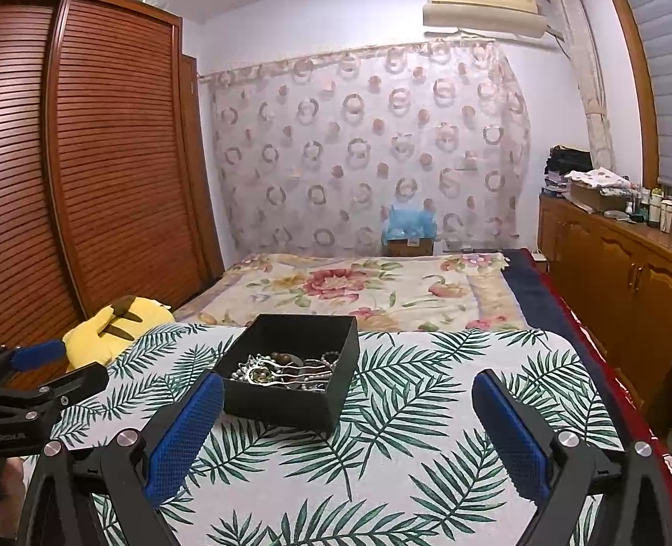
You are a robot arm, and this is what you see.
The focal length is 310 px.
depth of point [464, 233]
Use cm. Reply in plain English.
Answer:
Measured from the camera, point [464, 233] is 204.6cm away.
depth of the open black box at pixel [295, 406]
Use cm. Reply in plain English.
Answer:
Measured from the camera, the open black box at pixel [295, 406] is 25.6cm away.
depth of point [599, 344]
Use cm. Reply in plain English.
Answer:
Measured from the camera, point [599, 344] is 110.0cm away.
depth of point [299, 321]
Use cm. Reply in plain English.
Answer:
Measured from the camera, point [299, 321] is 36.9cm away.
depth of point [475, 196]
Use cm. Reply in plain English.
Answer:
Measured from the camera, point [475, 196] is 193.8cm away.
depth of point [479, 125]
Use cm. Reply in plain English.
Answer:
Measured from the camera, point [479, 125] is 175.6cm away.
